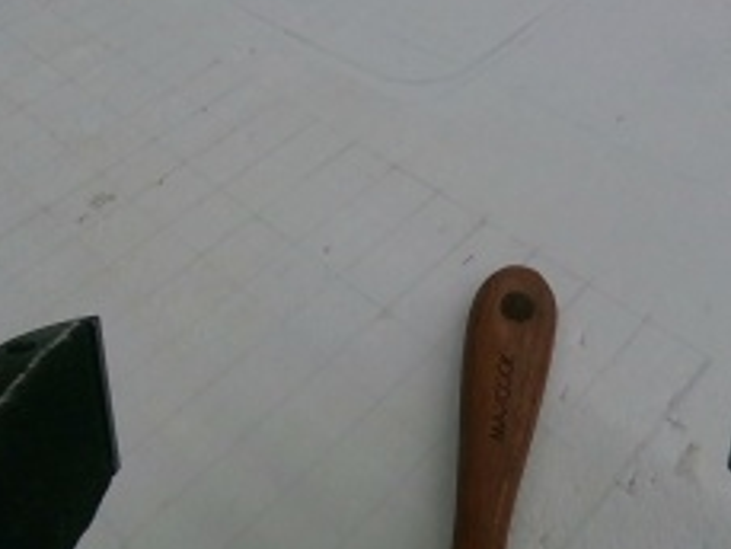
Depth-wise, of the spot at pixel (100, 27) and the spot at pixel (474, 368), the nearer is the spot at pixel (474, 368).
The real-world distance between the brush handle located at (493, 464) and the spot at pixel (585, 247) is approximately 0.084 metres.
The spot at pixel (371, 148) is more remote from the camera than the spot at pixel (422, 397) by 0.063 metres.
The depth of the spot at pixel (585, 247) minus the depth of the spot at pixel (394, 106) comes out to -0.046 metres.
